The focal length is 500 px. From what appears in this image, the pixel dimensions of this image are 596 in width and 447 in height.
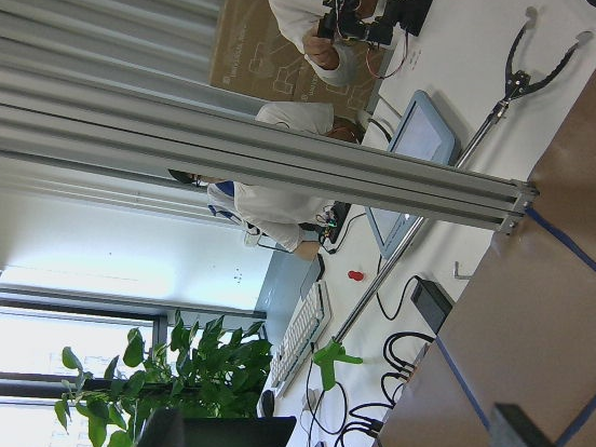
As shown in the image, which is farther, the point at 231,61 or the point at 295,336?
the point at 231,61

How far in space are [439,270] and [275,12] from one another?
3.274ft

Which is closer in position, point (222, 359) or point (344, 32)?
point (344, 32)

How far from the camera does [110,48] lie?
3.161 metres

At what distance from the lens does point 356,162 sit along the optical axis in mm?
538

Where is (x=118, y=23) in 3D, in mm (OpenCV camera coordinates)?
(-1105, -1231, 3108)

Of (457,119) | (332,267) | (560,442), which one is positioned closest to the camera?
(560,442)

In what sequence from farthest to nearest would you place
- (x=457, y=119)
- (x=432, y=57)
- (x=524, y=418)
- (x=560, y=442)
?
(x=432, y=57), (x=457, y=119), (x=560, y=442), (x=524, y=418)

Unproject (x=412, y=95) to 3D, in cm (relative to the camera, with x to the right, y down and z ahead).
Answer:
(24.9, -27.7, 109.7)

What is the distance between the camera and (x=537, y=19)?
2.525ft

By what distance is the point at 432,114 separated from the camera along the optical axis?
37.10 inches

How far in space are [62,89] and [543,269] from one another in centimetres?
54.5

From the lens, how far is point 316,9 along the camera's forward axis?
1463mm

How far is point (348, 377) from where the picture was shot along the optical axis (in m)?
1.150

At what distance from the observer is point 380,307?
3.491 ft

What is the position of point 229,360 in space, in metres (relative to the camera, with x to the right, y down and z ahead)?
(-0.417, 0.832, 3.036)

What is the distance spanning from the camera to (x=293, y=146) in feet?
1.689

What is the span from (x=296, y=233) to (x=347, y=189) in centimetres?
122.2

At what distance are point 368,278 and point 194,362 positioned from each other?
7.115 ft

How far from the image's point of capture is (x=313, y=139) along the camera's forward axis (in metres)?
0.523

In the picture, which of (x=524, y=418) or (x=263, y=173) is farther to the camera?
(x=263, y=173)

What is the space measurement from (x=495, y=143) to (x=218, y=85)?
7.519 feet

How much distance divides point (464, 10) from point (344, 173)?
0.610m
